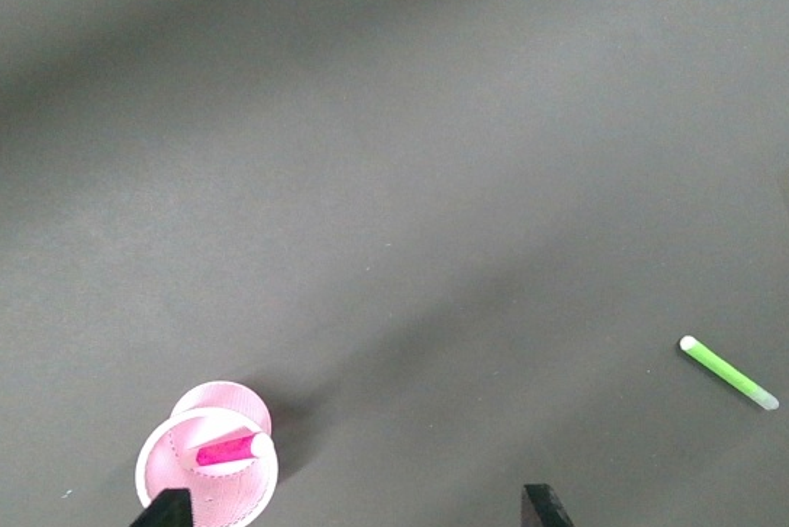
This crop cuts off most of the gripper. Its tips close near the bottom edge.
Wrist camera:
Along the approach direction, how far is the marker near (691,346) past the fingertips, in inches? Estimated 13.3 inches.
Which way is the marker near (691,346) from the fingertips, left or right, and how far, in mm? Something like 274 millimeters right.
